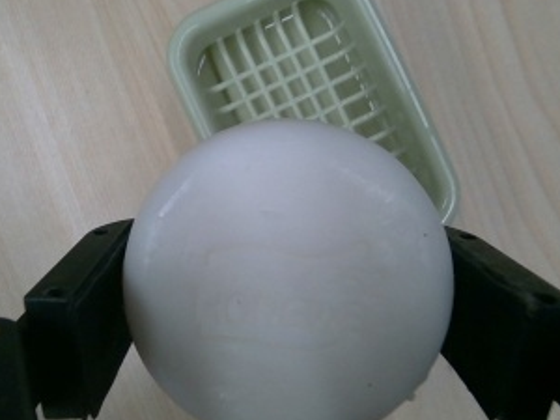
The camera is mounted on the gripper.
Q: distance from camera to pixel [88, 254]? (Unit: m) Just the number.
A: 0.074
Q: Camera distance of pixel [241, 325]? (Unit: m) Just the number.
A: 0.067
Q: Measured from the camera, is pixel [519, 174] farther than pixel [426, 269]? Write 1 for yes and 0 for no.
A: 1
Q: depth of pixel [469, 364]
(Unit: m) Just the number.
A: 0.080
